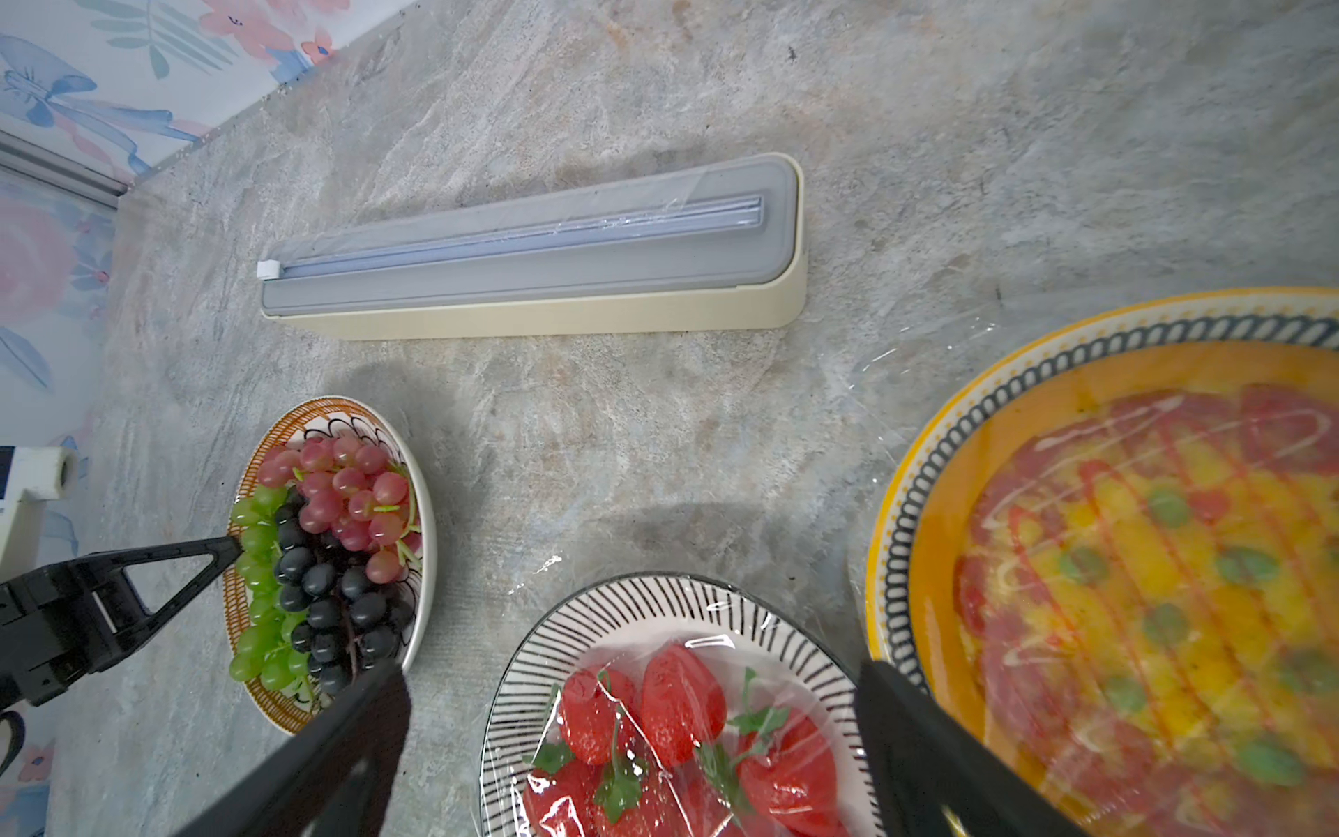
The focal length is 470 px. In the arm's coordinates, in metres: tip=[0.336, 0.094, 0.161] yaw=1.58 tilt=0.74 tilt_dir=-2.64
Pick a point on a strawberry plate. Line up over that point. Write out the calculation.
Strawberry plate: at (671, 716)
Going straight down, the gripper lands at: (750, 592)
Error right in the image ≈ -0.035 m
Error up in the image ≈ -0.052 m
Image right, in the arm's axes = (cos(yaw), sin(yaw)) = (cos(1.58), sin(1.58)) = (-0.009, 1.000)
Image up, in the arm's axes = (-sin(yaw), cos(yaw)) = (-1.000, -0.009)
Move = error right · image right + error up · image up = -0.035 · (-0.009, 1.000) + (-0.052) · (-1.000, -0.009) = (0.052, -0.035) m
Goal = tip + move = (0.336, 0.094) + (0.052, -0.035) = (0.388, 0.059) m
Distance to move = √(0.052² + (-0.035)²) = 0.063 m
Lined up already (within 0.02 m)? 0.063 ≥ 0.02, so no
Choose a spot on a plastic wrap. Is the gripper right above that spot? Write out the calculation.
Plastic wrap: at (1104, 568)
Going straight down, the gripper lands at: (750, 592)
Error right in the image ≈ 0.124 m
Error up in the image ≈ 0.015 m
Image right, in the arm's axes = (cos(yaw), sin(yaw)) = (cos(1.58), sin(1.58)) = (-0.009, 1.000)
Image up, in the arm's axes = (-sin(yaw), cos(yaw)) = (-1.000, -0.009)
Move = error right · image right + error up · image up = 0.124 · (-0.009, 1.000) + 0.015 · (-1.000, -0.009) = (-0.016, 0.124) m
Goal = tip + move = (0.336, 0.094) + (-0.016, 0.124) = (0.320, 0.218) m
Distance to move = √((-0.016)² + 0.124²) = 0.125 m
Lined up (within 0.02 m)? 0.125 ≥ 0.02, so no
